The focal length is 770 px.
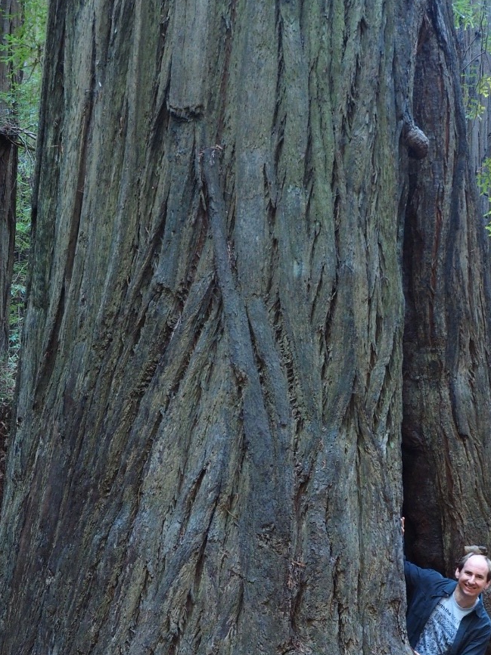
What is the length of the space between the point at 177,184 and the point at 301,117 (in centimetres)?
65

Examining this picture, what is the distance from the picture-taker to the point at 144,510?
3.18 metres

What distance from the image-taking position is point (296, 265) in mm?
3433

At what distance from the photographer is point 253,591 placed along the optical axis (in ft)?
9.87

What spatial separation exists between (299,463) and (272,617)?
0.63m

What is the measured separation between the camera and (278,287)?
11.2 ft

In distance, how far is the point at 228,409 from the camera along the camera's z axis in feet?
10.7

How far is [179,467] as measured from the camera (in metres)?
3.21

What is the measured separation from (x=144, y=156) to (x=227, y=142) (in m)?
0.40

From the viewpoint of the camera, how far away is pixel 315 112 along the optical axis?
3621mm

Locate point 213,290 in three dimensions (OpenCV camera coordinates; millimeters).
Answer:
(-138, -159, 3387)

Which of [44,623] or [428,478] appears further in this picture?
[428,478]

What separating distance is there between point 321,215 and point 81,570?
74.0 inches

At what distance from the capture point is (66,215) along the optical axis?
385 cm

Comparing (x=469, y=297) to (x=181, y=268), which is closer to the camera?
(x=181, y=268)

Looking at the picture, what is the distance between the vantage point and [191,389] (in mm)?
3308

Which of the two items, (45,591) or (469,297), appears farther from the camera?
(469,297)

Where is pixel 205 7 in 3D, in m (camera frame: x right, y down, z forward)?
(-0.18, -1.49, 3.69)

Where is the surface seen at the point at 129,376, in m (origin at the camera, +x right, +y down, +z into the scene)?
(-0.51, 0.22, 3.39)

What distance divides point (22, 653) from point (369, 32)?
332 centimetres

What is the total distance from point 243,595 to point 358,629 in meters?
0.51
